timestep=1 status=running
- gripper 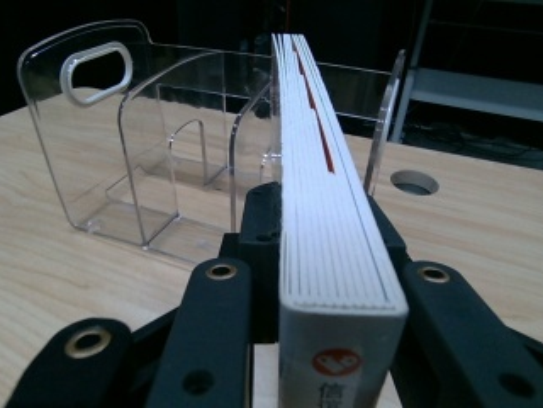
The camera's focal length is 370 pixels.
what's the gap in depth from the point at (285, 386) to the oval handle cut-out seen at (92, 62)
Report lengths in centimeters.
Approximately 22.8 cm.
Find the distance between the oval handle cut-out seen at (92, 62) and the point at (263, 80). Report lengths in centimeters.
Approximately 14.1 cm.
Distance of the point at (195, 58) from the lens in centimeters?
Approximately 29.3 cm.
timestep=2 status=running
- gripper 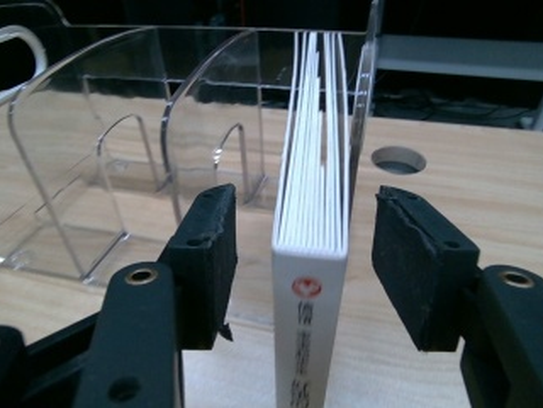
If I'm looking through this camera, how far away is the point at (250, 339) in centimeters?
Approximately 20.8 cm.
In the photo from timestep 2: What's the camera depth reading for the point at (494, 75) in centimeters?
Approximately 152.5 cm.
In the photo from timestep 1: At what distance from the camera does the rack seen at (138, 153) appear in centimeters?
Approximately 25.8 cm.
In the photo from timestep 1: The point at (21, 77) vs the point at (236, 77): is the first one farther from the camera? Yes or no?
No.
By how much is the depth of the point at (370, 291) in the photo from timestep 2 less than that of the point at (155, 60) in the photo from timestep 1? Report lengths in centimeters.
12.6 cm.
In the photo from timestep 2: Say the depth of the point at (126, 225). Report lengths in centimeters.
Approximately 28.8 cm.
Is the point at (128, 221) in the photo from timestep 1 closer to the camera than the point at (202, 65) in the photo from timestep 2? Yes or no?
No.
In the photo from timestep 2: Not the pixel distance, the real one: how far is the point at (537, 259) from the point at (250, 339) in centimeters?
Approximately 19.6 cm.
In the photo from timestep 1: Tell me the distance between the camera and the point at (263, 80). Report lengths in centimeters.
Approximately 33.0 cm.
